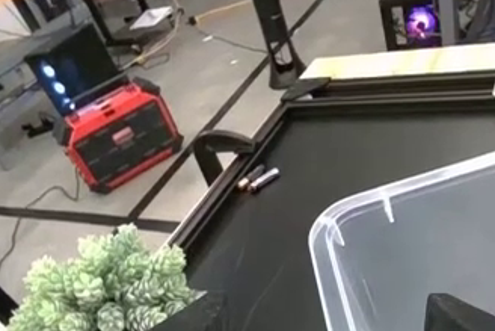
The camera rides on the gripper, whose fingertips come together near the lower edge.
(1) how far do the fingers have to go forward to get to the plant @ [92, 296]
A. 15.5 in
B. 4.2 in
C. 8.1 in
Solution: C
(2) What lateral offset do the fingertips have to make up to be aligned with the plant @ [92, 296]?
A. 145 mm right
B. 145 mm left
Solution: B
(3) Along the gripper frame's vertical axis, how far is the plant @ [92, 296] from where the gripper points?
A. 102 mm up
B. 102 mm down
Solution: B
